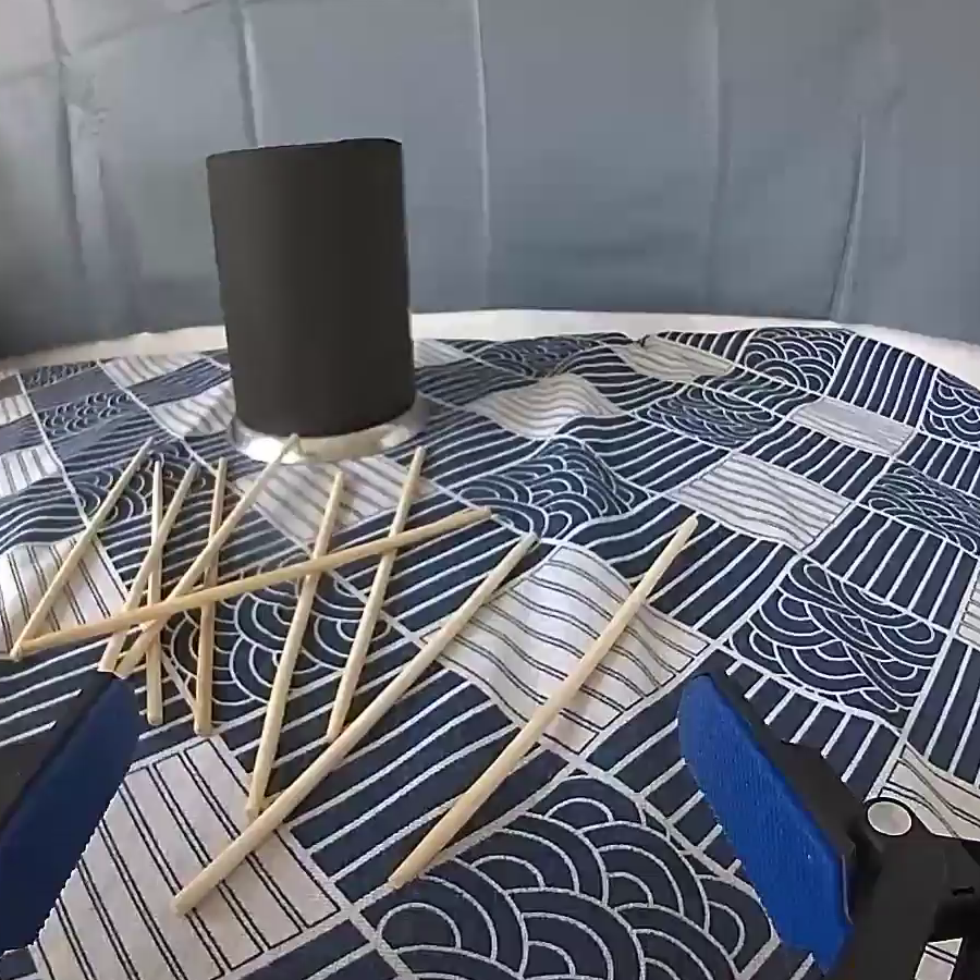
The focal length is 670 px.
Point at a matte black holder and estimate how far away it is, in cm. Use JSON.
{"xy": [307, 220], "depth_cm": 30.3}
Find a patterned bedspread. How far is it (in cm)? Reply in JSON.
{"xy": [901, 574], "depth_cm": 22.6}
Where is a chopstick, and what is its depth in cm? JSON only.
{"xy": [446, 633], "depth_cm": 22.0}
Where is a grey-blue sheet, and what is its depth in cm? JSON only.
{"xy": [676, 38], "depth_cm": 44.9}
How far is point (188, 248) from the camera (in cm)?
58.9
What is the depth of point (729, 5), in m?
0.42
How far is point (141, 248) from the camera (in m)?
0.59
